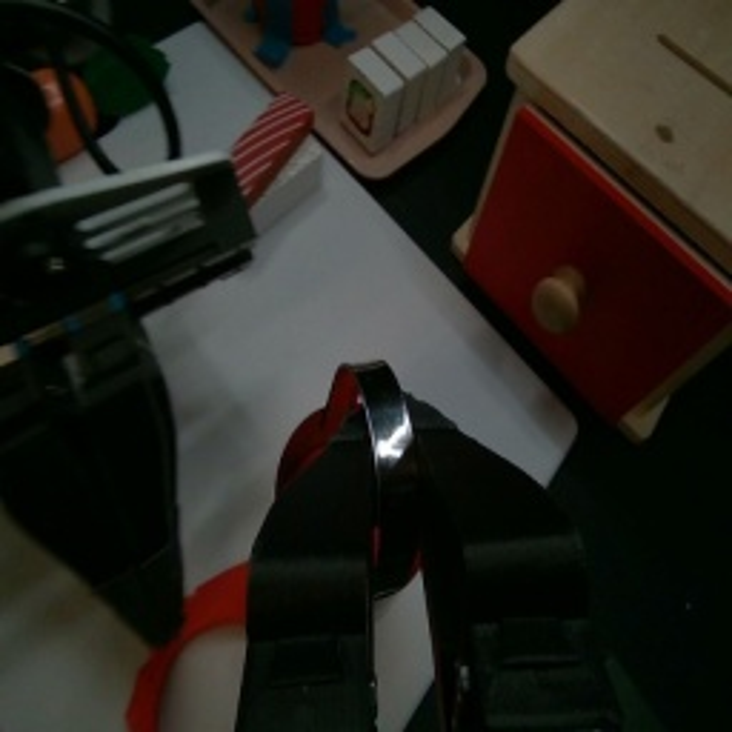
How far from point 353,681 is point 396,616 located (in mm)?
150

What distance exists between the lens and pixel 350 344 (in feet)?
0.842

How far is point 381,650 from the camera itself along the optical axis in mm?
200

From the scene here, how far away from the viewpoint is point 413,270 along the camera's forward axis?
0.914 feet

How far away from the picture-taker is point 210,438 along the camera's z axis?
228 millimetres

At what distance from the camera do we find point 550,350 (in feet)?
0.832

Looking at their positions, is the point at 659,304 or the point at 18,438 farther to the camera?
the point at 659,304

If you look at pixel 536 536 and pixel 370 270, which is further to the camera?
pixel 370 270

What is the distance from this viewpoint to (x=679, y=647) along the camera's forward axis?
0.211m

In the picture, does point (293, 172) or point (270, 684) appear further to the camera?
point (293, 172)

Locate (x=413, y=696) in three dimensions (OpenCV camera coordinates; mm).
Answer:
(20, 108, 194)

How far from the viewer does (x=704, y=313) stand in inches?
7.27

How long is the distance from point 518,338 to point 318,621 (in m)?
0.227

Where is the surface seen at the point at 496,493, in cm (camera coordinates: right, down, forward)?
(2.4, 1.8, 8.5)

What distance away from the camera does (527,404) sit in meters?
0.254

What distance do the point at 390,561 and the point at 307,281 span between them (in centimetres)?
18.1
